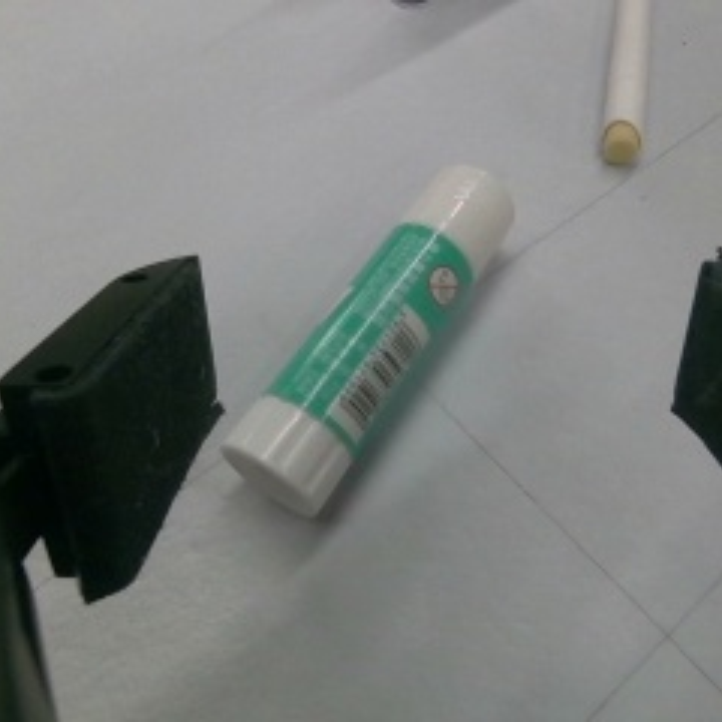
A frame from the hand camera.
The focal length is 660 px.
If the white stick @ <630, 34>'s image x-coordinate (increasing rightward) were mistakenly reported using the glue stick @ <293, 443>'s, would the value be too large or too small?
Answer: too small
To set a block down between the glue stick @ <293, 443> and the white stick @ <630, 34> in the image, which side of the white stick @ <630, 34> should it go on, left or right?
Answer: left
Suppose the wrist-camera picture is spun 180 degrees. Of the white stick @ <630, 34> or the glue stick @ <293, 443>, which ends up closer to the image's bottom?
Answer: the white stick
